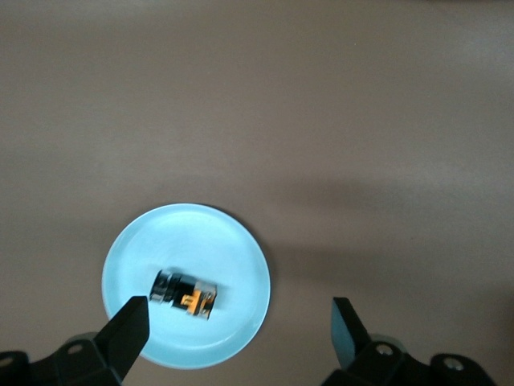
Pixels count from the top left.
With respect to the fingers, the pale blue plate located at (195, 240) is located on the left.
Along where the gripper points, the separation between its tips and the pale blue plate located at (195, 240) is 7.3 inches.
